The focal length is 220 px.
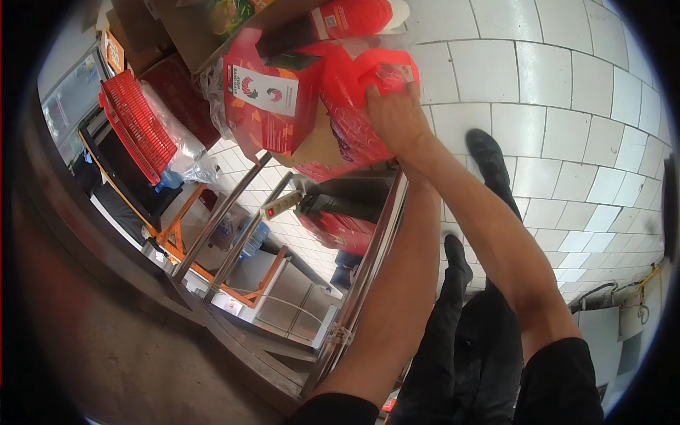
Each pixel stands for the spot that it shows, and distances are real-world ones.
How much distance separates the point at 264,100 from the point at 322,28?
0.644 ft

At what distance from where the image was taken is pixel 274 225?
2125 millimetres

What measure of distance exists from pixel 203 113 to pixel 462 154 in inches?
34.47

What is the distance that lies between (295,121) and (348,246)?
70.0cm

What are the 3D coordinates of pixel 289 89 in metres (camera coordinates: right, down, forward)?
(-0.083, -0.176, 0.282)

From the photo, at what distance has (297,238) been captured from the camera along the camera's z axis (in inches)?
84.19

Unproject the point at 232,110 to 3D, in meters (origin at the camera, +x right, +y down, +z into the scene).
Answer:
(-0.223, -0.192, 0.359)

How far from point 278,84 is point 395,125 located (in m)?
0.18

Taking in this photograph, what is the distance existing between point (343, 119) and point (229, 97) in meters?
0.23

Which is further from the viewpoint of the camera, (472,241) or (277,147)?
(277,147)

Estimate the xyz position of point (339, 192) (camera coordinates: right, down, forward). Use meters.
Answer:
(-0.025, -0.063, 0.876)

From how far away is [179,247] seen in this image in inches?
52.43

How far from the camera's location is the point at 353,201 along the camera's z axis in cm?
83.1

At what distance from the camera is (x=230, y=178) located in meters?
1.67

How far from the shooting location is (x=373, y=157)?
492mm

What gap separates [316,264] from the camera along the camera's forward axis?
2.40 meters

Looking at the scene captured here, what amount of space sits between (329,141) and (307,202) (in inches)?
19.91

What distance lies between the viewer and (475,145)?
586 millimetres

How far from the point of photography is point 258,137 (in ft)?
1.22
